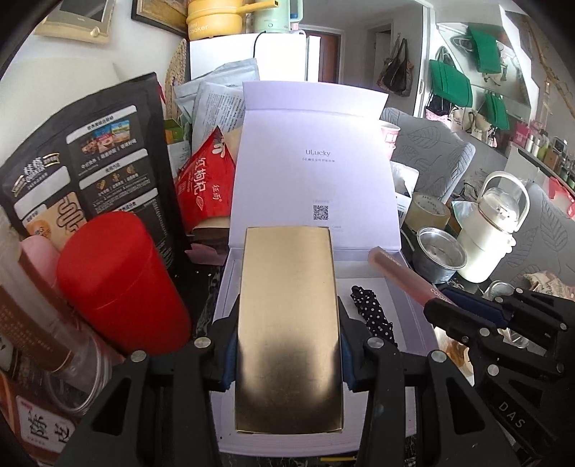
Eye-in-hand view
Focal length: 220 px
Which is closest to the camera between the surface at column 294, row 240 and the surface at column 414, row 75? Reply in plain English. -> The surface at column 294, row 240 is closest.
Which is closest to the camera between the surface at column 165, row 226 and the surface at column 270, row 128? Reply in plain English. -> The surface at column 165, row 226 is closest.
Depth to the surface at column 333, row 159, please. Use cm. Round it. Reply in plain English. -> It's 29 cm away.
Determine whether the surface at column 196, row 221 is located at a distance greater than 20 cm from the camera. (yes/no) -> Yes.
